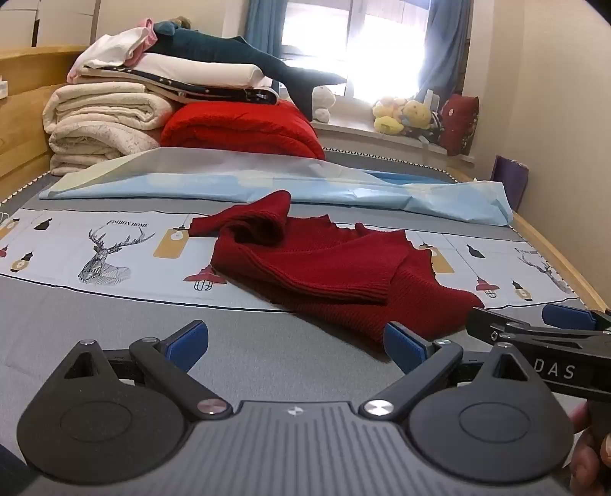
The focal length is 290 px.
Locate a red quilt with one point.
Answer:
(241, 126)

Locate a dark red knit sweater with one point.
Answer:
(324, 274)

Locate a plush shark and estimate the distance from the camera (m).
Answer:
[244,52], 0.887 m

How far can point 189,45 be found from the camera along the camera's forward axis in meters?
0.836

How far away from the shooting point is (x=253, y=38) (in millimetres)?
1484

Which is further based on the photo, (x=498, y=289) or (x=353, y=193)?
(x=353, y=193)

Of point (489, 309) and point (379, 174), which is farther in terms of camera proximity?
point (379, 174)

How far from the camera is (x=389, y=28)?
164.5cm

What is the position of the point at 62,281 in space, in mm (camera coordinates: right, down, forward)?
(-470, 49, 419)

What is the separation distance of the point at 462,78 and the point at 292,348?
2175mm

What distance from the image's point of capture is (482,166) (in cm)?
138.5

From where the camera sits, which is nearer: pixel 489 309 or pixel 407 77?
pixel 489 309

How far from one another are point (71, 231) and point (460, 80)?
7.716 feet

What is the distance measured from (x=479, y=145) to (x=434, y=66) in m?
0.739

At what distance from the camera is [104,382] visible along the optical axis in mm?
61

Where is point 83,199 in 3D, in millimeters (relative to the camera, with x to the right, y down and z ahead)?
(-690, -183, 707)

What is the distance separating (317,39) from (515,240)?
2024mm

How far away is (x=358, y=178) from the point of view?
0.972 metres

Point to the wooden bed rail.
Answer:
[564, 259]

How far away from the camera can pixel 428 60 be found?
5.011ft

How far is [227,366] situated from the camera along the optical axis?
348mm

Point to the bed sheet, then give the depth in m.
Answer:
[113, 324], 0.370 m

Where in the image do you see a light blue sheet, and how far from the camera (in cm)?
(266, 183), 86.3 cm
